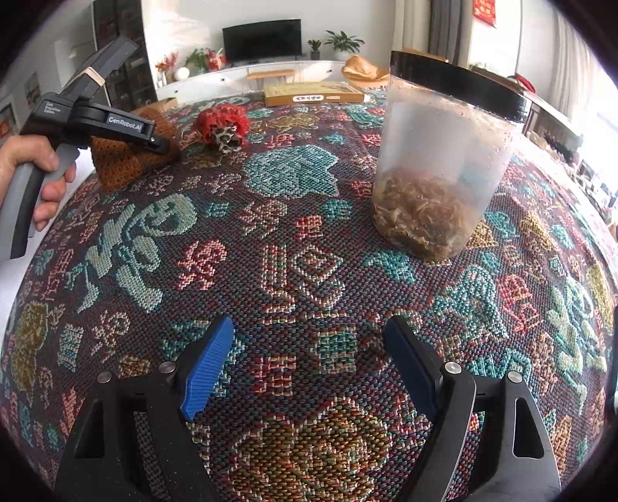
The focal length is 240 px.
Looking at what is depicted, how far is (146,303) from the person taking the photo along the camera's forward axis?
0.417 ft

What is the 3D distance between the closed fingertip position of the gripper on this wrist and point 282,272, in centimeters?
3.2

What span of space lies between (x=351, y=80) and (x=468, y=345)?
1.982m

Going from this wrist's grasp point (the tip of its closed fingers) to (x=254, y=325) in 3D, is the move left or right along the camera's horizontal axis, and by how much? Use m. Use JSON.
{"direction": "left", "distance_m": 0.028}

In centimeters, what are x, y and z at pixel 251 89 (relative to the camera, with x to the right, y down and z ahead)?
(-60.1, -183.5, 211.9)

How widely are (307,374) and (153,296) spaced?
0.353 ft

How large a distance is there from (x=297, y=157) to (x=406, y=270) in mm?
154

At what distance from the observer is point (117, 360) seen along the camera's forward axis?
0.101 m

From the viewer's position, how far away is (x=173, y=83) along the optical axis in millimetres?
1905

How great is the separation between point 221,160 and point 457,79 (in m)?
0.229

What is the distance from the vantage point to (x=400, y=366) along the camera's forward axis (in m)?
0.087

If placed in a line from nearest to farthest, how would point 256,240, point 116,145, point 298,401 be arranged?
point 298,401, point 256,240, point 116,145

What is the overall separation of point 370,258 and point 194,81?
2.976m

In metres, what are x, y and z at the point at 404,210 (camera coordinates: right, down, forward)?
(0.059, -0.027, 0.132)

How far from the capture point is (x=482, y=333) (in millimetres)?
107

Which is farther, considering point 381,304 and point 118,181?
point 118,181

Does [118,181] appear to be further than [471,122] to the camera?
Yes

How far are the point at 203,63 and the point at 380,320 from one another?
305.4cm

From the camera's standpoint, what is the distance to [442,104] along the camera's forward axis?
76mm

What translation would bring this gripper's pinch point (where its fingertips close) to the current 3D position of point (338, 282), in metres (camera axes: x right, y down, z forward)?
(0.018, -0.022, 0.005)

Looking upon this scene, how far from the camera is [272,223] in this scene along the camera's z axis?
0.167m

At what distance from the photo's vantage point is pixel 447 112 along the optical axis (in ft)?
0.253

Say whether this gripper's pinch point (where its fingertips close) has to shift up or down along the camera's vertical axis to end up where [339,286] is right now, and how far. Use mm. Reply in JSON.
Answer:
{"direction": "up", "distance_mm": 19}

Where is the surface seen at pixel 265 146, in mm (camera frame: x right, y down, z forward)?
(-45, -124, 247)

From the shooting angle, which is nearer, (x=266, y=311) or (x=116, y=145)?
(x=266, y=311)

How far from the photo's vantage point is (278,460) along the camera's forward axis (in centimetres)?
7.6

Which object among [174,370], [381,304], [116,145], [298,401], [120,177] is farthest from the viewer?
[120,177]
